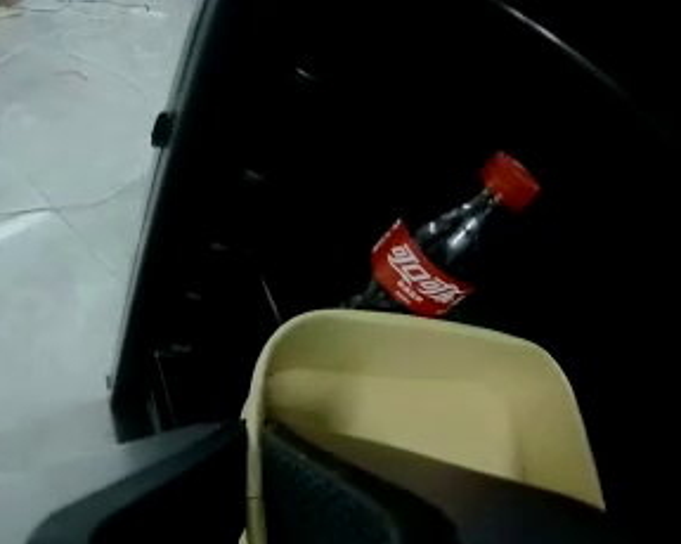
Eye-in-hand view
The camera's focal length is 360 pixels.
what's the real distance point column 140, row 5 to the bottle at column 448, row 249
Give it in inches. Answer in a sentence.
Taking depth into account, point column 140, row 5 and the bottle at column 448, row 249 are 96.6 in apart.
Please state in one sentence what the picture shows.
The picture shows a dark soda bottle with a red cap and red label beside a pale yellow container against a black background, with parts of a gripper in the foreground.
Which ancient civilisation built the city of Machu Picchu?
Machu Picchu was built by the Inca civilisation.
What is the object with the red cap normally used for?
It is normally used for holding and pouring a drink.
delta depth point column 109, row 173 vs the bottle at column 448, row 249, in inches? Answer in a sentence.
Point column 109, row 173 is farther from the camera than the bottle at column 448, row 249 by 23.7 in.
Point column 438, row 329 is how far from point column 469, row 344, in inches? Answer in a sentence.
Point column 469, row 344 and point column 438, row 329 sit about 0.7 in from each other.
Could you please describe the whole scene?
A pale yellow, open container is positioned at the gripper in the lower part of the view, and a bottle of dark soda with a red label lies beyond it. Most of the surroundings are black. A pale, glossy floor with some thin cables is visible on the left.
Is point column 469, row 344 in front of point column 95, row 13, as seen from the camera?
Yes
